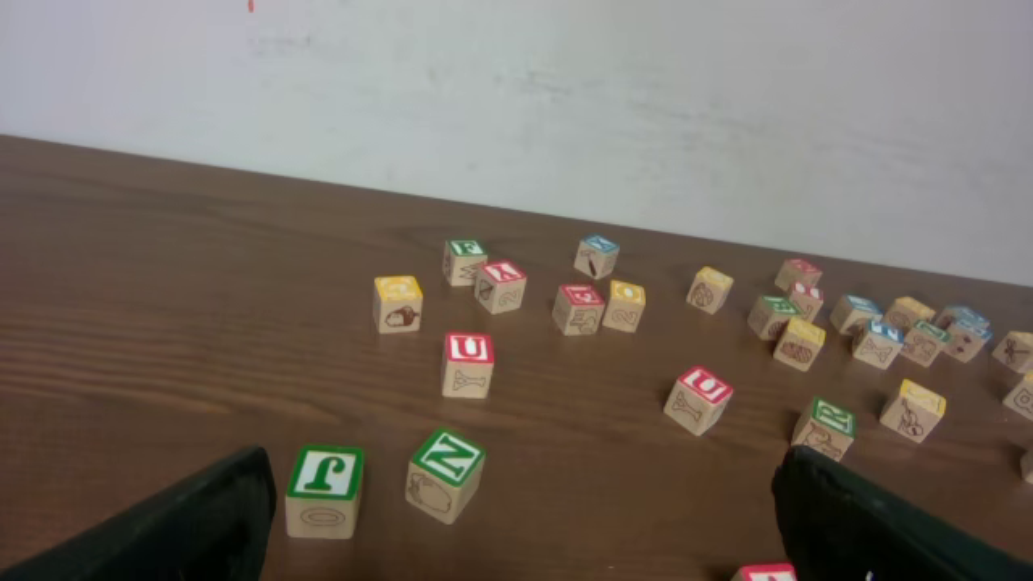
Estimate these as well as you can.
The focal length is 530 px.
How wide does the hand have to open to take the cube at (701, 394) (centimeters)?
3.6 centimeters
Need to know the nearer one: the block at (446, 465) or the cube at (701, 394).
The block
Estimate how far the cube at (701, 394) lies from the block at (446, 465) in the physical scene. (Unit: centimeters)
17.9 centimeters
